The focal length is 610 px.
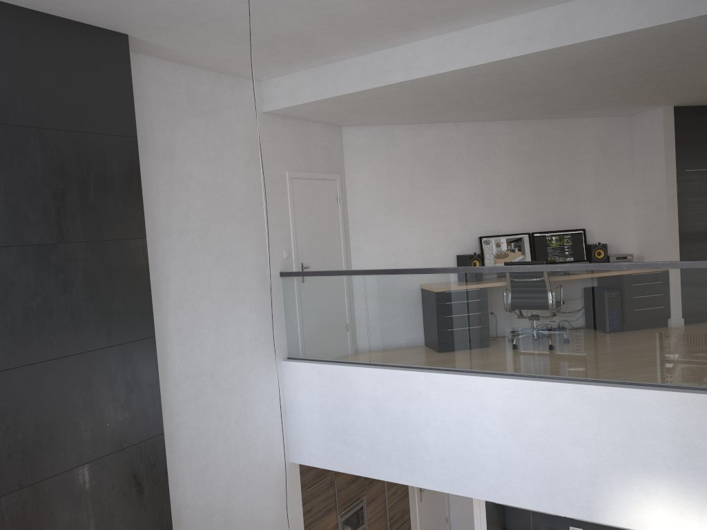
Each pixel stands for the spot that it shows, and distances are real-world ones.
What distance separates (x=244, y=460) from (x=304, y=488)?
3.40 feet

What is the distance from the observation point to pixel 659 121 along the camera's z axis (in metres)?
7.47

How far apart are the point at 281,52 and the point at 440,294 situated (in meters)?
2.45

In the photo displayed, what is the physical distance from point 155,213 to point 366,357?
230cm

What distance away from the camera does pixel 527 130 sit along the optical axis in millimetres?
7705

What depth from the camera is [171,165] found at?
202 inches

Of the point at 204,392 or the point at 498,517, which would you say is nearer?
the point at 204,392

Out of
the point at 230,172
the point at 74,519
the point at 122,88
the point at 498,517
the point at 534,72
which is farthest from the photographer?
the point at 498,517

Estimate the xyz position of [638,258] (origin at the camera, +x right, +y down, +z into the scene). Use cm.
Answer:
(375, -9, 807)

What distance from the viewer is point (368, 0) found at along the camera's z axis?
4097 millimetres

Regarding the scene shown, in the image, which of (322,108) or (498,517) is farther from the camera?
(498,517)

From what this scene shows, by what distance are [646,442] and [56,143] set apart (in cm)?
453

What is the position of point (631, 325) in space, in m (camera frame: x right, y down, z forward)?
(2.02, 0.44, 4.46)

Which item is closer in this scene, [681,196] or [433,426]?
[433,426]

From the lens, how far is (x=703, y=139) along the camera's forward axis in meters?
7.53

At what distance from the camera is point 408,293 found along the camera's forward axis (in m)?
5.46

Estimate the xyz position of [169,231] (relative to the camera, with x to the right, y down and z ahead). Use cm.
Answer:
(-153, -28, 509)

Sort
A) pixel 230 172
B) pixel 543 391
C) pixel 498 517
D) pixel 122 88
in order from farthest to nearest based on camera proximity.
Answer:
pixel 498 517
pixel 230 172
pixel 543 391
pixel 122 88

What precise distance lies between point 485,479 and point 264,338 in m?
2.43

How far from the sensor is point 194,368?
5272 millimetres

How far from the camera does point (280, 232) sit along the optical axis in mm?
6267

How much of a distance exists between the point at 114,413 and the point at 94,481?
0.45 metres

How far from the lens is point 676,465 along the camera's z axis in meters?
4.28
